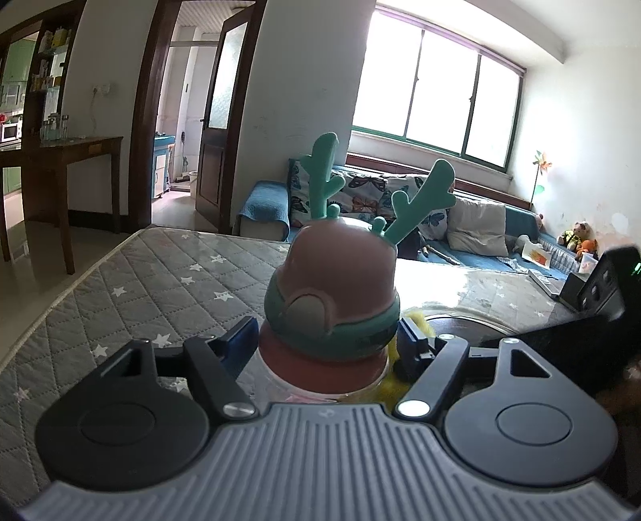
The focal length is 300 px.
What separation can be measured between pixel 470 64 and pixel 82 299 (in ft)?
10.920

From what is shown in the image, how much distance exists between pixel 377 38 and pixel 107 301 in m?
2.884

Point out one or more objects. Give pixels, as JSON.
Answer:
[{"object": "wooden side table", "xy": [60, 160]}]

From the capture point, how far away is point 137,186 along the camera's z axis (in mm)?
1847

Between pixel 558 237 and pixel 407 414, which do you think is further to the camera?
pixel 558 237

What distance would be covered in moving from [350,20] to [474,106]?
1.605 m

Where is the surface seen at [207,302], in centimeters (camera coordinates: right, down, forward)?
(-15.1, 6.4, 35.5)

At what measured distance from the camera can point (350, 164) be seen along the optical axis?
2.133m

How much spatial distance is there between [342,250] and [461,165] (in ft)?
9.379

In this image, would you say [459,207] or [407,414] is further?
[459,207]

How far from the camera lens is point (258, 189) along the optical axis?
1562mm

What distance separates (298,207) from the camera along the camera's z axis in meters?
1.737

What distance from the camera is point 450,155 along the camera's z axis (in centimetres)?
251.1

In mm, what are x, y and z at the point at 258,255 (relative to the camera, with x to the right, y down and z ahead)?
(-120, 5, 519)

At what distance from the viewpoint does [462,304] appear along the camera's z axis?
47.8 cm

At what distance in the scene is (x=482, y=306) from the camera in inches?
18.99

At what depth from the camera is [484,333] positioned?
39.7cm

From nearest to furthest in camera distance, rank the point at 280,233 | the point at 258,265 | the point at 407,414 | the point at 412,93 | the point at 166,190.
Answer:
1. the point at 407,414
2. the point at 258,265
3. the point at 280,233
4. the point at 412,93
5. the point at 166,190
